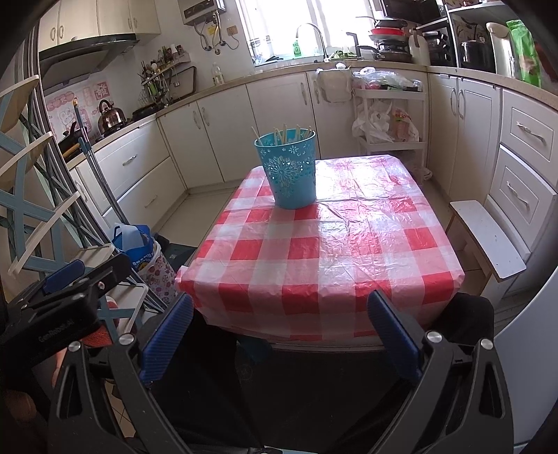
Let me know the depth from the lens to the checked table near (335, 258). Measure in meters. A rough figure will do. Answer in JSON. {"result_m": 0.35}
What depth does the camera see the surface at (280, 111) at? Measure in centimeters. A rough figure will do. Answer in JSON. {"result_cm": 116}
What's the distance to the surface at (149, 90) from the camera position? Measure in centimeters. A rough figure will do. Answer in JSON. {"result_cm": 139}
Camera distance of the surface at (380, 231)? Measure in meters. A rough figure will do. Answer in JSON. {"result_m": 0.38}
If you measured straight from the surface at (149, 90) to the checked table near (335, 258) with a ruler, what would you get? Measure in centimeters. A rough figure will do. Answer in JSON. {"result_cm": 218}
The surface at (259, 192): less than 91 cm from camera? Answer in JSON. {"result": true}
